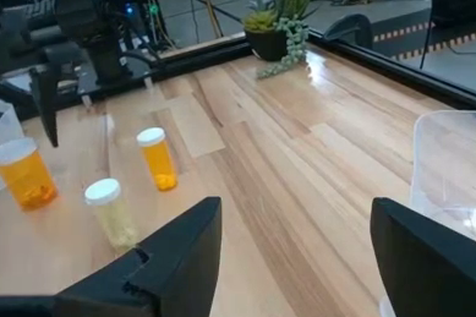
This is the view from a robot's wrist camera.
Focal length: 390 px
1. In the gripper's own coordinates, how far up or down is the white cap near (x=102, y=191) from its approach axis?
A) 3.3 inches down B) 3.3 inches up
A)
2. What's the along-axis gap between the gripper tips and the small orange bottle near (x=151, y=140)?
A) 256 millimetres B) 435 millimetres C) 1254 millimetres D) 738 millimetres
A)
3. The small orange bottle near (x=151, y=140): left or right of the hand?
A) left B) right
A)
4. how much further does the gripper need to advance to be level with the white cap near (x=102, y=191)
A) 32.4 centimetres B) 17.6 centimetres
B)
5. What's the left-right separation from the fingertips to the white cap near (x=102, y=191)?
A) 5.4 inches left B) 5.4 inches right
A)
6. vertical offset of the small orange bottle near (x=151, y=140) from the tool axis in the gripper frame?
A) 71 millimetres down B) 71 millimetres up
A)
